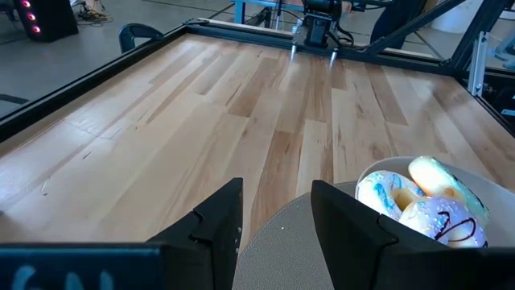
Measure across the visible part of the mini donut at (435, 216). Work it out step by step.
True span ≈ 6.7 cm
Opposite edges: (411, 204), (486, 239)
Span in the image = √((486 - 411)² + (239 - 204)²) = 83 px
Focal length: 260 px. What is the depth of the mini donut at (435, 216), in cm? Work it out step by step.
Distance = focal length · true span / span in the image = 260 · 6.7 / 83 = 21.0 cm
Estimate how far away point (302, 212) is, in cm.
27.9
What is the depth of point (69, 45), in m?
2.863
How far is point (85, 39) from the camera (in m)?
3.028
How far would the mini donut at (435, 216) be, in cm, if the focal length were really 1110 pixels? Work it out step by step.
Distance = focal length · true span / span in the image = 1110 · 6.7 / 83 = 89.6 cm
